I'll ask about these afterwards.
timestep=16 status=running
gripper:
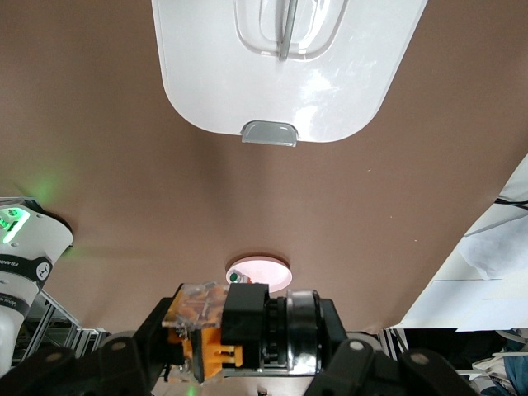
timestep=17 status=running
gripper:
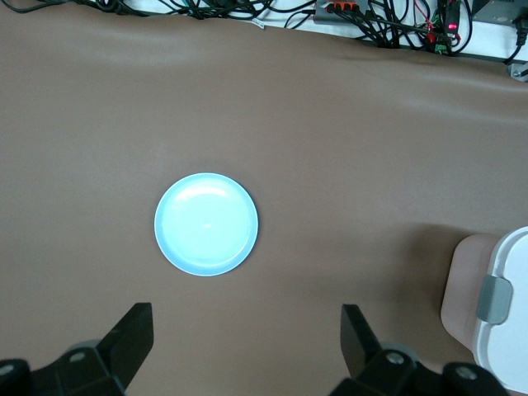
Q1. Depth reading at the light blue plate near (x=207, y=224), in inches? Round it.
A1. 23

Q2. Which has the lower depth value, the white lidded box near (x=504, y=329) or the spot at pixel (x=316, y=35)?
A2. white lidded box near (x=504, y=329)

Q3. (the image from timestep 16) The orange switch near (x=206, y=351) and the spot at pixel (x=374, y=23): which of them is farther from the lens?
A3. spot at pixel (x=374, y=23)

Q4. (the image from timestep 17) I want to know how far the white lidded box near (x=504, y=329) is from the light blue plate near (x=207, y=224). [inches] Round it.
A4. 19

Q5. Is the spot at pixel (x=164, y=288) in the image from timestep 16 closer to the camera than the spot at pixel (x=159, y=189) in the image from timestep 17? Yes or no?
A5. no

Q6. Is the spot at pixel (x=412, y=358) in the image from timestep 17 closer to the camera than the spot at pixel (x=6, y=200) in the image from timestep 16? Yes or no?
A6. yes

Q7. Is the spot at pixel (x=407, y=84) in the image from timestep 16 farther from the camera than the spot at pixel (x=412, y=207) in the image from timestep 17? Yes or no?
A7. no

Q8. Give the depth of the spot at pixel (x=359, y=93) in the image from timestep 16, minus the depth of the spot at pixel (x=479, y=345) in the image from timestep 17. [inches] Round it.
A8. -5

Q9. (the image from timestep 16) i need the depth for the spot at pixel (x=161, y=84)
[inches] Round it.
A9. 19

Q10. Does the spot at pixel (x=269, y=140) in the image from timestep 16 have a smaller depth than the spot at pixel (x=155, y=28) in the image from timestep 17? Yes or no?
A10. yes

